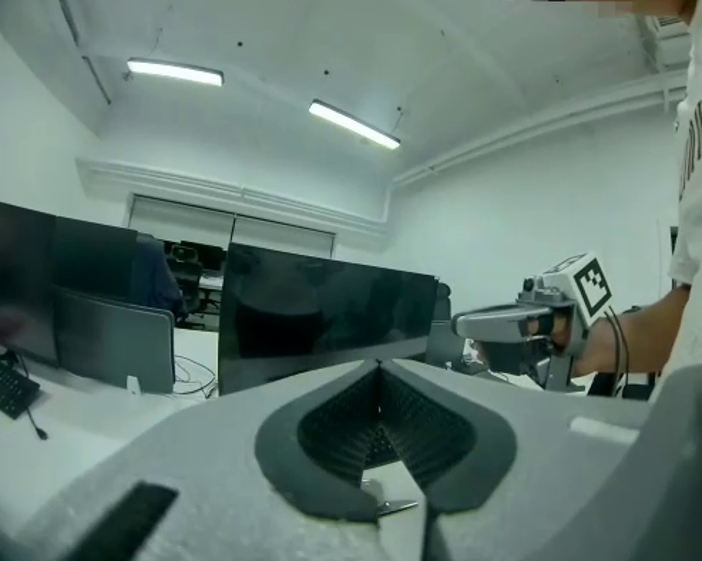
true distance the spot at pixel column 266, row 108 to the spot at pixel column 368, row 378 (metres) = 3.77
the spot at pixel column 509, row 208 or the spot at pixel column 409, row 245 in front = spot at pixel column 509, row 208
the spot at pixel column 550, row 229 / the spot at pixel column 409, row 245 distance (metres) = 2.16
range to the spot at pixel column 417, row 366 (metres) = 0.10
the spot at pixel column 351, row 83 distance from lens (metres) = 2.03
Euclidean the spot at pixel column 417, row 366–the spot at pixel column 509, row 208 (metres) = 2.75
